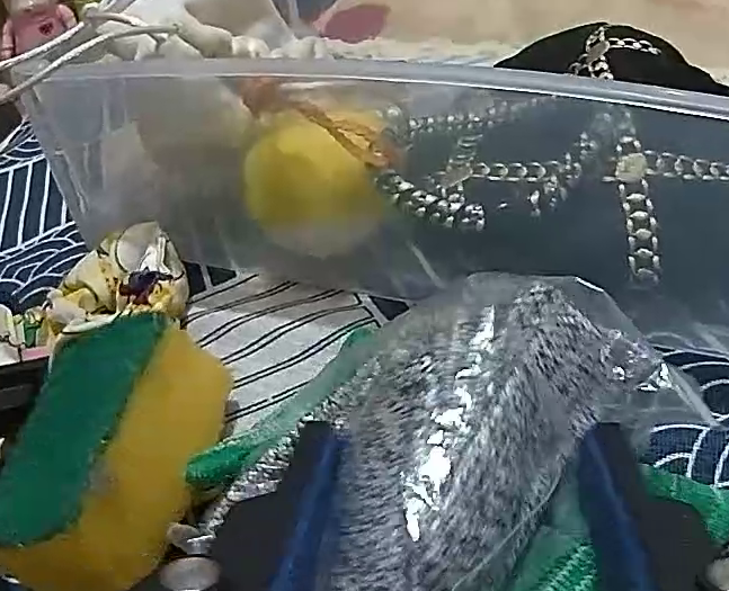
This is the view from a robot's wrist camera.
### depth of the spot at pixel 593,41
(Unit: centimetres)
roughly 20.2 centimetres

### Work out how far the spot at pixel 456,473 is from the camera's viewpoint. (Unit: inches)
roughly 4.1 inches

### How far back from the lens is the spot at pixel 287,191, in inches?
roughly 7.2 inches

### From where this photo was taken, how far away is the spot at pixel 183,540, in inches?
roughly 5.4 inches

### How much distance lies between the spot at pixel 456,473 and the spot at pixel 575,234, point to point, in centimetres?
roughly 7.1 centimetres

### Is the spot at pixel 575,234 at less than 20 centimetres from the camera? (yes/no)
yes

